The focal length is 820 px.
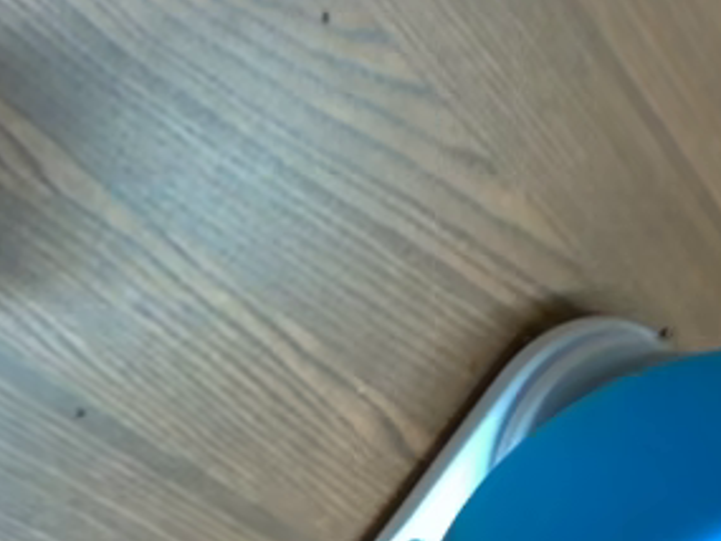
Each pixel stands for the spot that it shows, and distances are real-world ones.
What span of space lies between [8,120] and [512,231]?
8.82 inches

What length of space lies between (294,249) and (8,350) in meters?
0.11

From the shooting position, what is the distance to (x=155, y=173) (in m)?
0.32

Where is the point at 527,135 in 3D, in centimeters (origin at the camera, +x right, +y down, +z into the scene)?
(8.2, -6.5, 39.5)

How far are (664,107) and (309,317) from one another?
0.746 feet

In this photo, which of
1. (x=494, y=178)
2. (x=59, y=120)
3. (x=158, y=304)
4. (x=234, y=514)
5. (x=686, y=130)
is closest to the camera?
(x=59, y=120)

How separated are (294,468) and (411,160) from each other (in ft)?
0.48

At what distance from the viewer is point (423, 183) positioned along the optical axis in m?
0.37

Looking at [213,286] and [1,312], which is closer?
[1,312]

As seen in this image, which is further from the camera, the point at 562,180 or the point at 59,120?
the point at 562,180

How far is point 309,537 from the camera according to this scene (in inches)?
14.97

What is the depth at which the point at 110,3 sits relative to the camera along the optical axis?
30.2 cm

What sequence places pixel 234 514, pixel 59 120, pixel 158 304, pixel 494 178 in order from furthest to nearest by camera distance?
pixel 494 178 → pixel 234 514 → pixel 158 304 → pixel 59 120

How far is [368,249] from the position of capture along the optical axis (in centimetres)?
36.7

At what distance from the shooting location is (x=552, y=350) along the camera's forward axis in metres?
0.40

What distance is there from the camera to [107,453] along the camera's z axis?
33.0cm

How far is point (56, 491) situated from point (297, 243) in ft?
0.44

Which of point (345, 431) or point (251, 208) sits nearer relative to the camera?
point (251, 208)

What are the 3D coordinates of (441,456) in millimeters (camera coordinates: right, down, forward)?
(40, 90, 393)

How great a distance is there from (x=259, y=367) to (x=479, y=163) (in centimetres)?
13.9

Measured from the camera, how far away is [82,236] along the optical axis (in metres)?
0.31

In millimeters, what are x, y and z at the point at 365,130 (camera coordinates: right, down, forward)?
(3, -60, 356)

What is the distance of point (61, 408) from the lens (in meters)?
0.32
